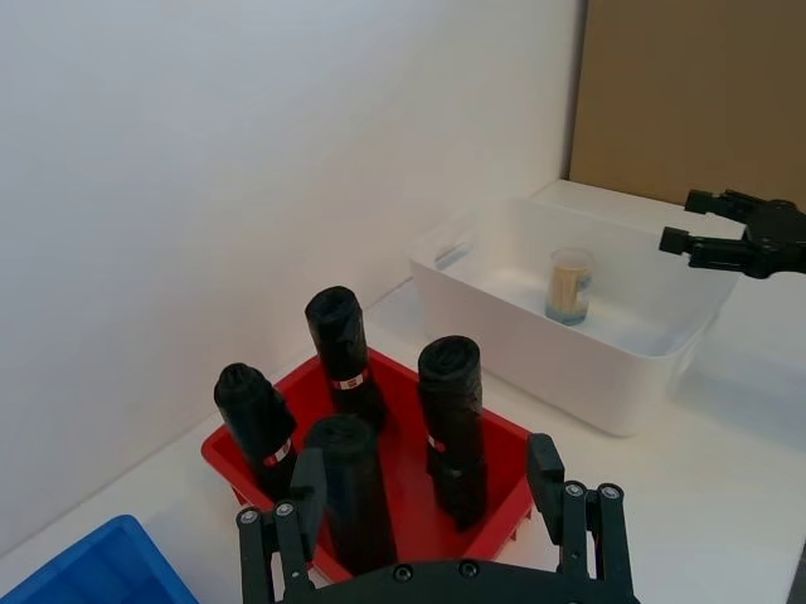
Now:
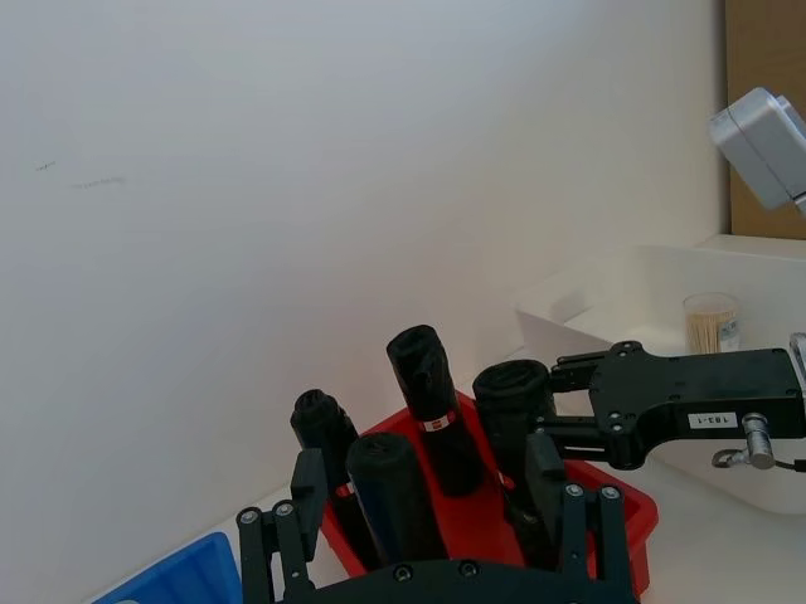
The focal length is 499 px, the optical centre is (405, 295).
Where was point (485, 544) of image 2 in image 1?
[395, 483]
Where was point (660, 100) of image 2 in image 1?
[532, 49]
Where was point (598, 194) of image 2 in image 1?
[475, 139]
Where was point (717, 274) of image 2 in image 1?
[578, 233]
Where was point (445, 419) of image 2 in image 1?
[360, 377]
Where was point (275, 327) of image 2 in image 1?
[158, 281]
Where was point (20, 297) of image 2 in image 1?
out of view
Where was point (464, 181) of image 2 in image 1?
[359, 121]
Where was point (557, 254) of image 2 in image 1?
[435, 197]
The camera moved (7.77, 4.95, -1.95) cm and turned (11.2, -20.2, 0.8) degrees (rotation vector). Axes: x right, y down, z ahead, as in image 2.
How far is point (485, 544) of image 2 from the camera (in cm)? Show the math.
In image 1: (395, 483)
Lens distortion: small
Corrected for the turn = (395, 483) rotated by (-11.2, 20.2, -0.8) degrees = (591, 621)
Shift in x = 591 − 485 = 106 px
Pixels from centre = 591 − 405 = 186 px
Depth = (focal length × move right − pixels from centre × move ahead) ÷ shift = (499 × 7.77 − 186 × (-1.95)) ÷ 106 = (3877.23 − (-362.7)) ÷ 106 = 4239.93 ÷ 106 = 40.0 cm
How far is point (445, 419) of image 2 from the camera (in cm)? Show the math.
In image 1: (360, 377)
Lens distortion: small
Corrected for the turn = (360, 377) rotated by (-11.2, 20.2, -0.8) degrees = (544, 487)
Shift in x = 544 − 445 = 99 px
Pixels from centre = 544 − 405 = 139 px
Depth = (focal length × move right − pixels from centre × move ahead) ÷ shift = (499 × 7.77 − 139 × (-1.95)) ÷ 99 = (3877.23 − (-271.05)) ÷ 99 = 4148.28 ÷ 99 = 41.9 cm
